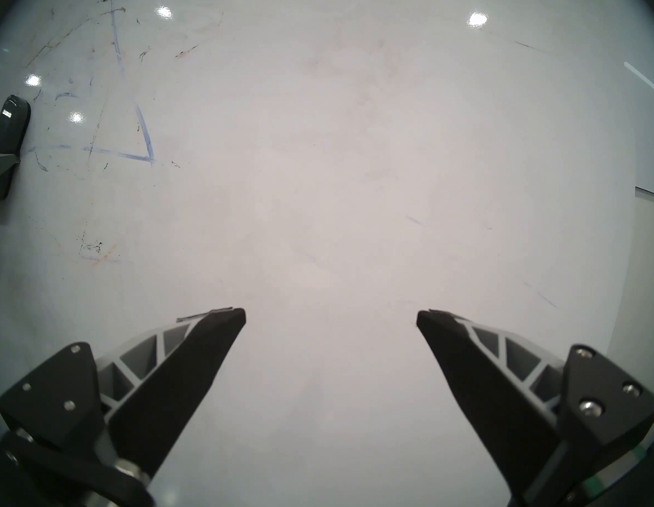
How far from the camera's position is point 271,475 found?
0.797 ft

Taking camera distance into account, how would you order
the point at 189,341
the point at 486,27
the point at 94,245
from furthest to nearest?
the point at 94,245 > the point at 486,27 > the point at 189,341

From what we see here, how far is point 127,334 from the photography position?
0.23 metres

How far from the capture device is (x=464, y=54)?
0.603ft

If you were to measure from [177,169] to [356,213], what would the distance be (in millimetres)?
150

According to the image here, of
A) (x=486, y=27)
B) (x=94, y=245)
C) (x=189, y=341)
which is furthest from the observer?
(x=94, y=245)

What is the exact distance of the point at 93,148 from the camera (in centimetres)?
20.8

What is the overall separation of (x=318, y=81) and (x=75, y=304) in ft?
1.01

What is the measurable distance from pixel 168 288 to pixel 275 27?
0.23 metres

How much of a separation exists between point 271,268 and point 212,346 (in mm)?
128

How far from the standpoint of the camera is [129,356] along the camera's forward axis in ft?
0.23

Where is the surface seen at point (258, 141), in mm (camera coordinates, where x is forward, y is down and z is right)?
(202, -87, -54)

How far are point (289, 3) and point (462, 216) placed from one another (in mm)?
222

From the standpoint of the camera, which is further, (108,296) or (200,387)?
(108,296)

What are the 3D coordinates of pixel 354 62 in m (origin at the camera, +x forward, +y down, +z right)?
(0.190, -0.147, 0.021)

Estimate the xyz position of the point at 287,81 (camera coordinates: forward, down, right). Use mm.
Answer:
(195, -133, -31)

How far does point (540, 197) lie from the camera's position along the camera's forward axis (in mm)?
198

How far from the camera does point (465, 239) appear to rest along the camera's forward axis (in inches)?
8.12

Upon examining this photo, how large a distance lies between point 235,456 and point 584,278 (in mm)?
368

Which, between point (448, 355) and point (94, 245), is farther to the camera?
point (94, 245)

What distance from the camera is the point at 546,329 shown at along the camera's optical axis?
8.40 inches

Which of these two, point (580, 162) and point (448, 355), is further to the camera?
point (580, 162)

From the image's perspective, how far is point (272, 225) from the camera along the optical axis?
0.694 feet
